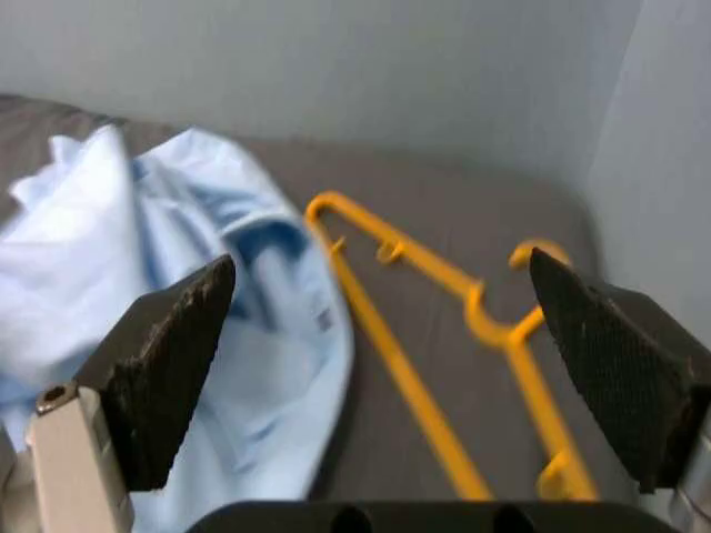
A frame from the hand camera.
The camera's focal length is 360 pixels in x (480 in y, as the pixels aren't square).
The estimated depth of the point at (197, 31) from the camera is 59.4 centimeters.
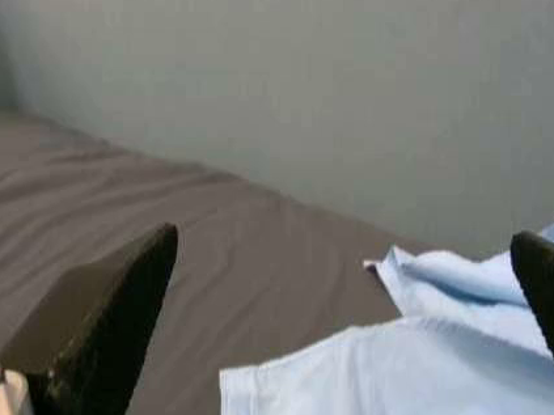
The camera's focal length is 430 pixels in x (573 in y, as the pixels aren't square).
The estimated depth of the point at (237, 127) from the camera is 79.5 centimeters.
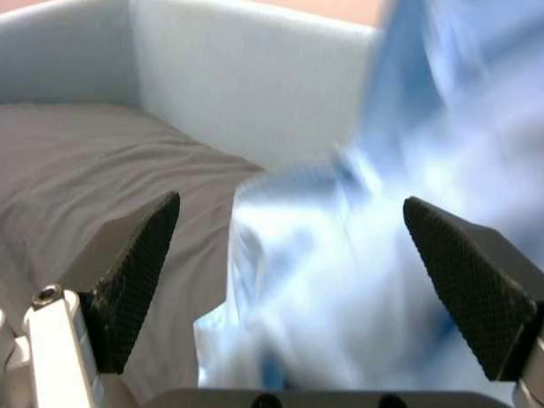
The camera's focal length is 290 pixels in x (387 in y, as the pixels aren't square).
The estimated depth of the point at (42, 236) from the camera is 45.7 centimeters.
